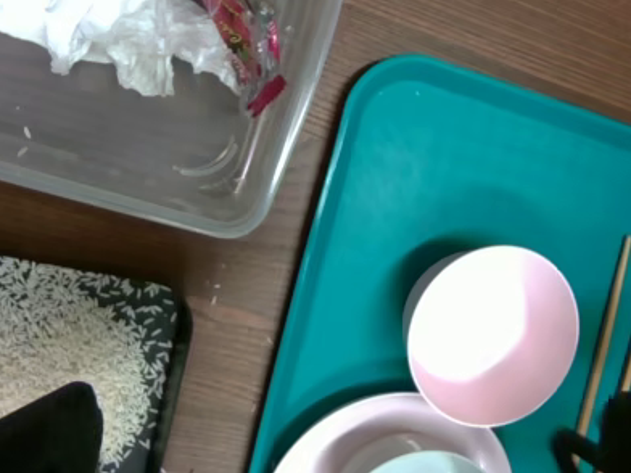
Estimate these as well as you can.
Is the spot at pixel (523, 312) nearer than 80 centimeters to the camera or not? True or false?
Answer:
True
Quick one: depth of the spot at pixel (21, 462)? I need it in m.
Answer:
0.076
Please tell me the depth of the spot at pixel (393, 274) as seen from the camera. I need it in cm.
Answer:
36.3
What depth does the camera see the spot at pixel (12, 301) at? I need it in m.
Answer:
0.321
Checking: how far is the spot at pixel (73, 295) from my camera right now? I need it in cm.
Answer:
32.7
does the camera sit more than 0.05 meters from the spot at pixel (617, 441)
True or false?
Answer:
True
